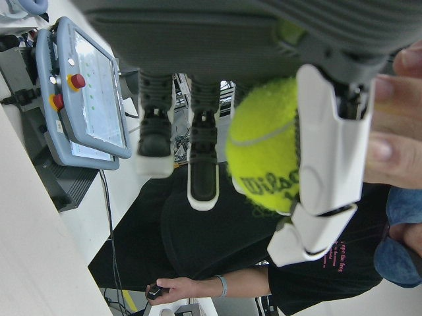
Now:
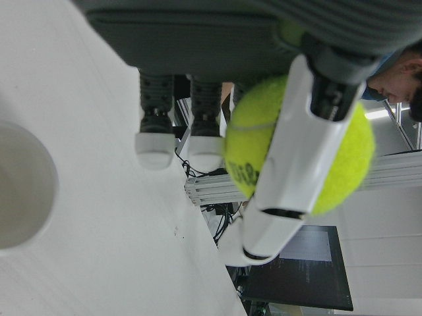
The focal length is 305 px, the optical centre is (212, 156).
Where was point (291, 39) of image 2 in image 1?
on the gripper
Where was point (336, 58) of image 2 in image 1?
on the gripper
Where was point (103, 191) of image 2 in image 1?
out of view
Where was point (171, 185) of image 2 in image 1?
out of view
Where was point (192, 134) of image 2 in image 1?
moved
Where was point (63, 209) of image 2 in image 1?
out of view
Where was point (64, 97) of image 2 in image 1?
out of view
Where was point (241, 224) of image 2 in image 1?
on the gripper
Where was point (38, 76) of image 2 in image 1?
out of view
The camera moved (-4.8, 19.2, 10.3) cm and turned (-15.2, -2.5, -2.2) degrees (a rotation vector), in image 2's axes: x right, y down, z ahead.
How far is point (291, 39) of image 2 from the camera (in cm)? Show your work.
In image 1: it moves with the camera, so can't triangulate
Depth ≈ 7.8 cm
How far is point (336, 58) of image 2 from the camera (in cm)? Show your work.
In image 1: it moves with the camera, so can't triangulate
Depth ≈ 6.9 cm
